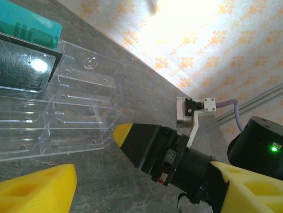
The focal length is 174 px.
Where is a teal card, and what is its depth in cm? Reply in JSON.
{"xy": [26, 26], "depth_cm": 16.4}
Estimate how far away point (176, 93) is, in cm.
67.0
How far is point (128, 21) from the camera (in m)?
0.501
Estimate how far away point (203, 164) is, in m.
0.214
